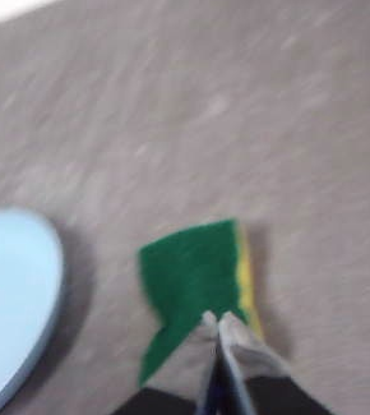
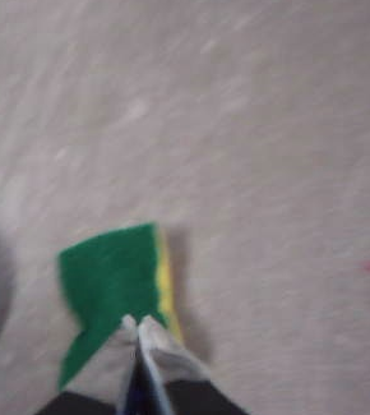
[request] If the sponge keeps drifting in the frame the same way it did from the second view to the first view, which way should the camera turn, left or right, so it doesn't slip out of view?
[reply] right
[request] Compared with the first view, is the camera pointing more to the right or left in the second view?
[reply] right
